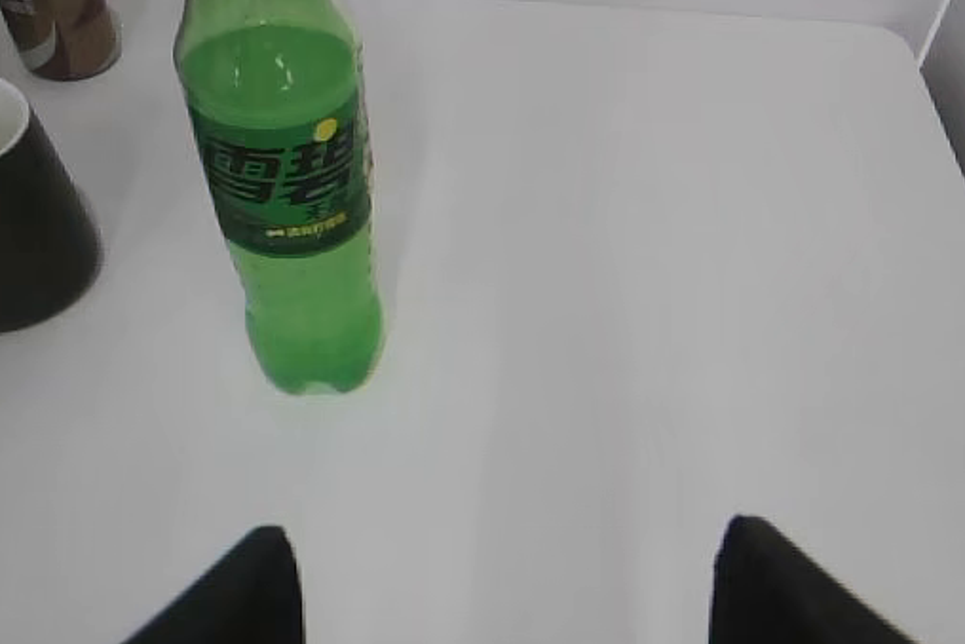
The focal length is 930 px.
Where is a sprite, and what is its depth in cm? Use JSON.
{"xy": [266, 48], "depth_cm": 28.3}
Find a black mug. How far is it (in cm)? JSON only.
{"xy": [6, 246], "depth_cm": 39.6}
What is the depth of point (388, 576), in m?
0.367
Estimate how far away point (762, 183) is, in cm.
51.9
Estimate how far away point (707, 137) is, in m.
0.542
